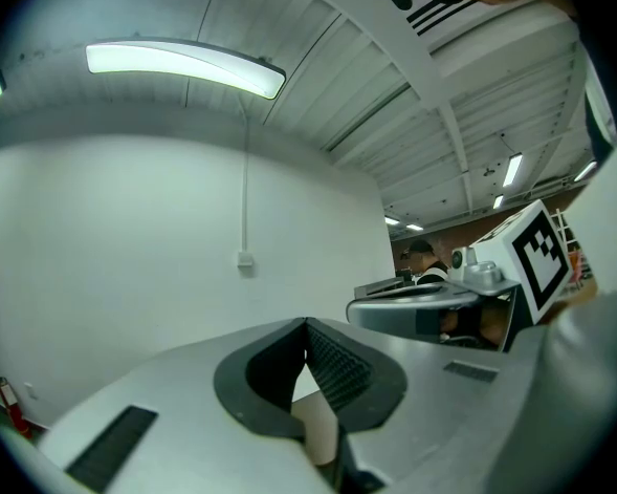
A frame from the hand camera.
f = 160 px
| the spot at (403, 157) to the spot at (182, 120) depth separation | 1.036 meters |
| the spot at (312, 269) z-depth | 1.233 meters |
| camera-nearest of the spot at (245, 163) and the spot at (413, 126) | the spot at (245, 163) |
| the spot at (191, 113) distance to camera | 0.836 meters |
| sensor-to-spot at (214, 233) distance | 0.863 meters |
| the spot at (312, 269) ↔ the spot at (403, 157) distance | 2.007 meters |
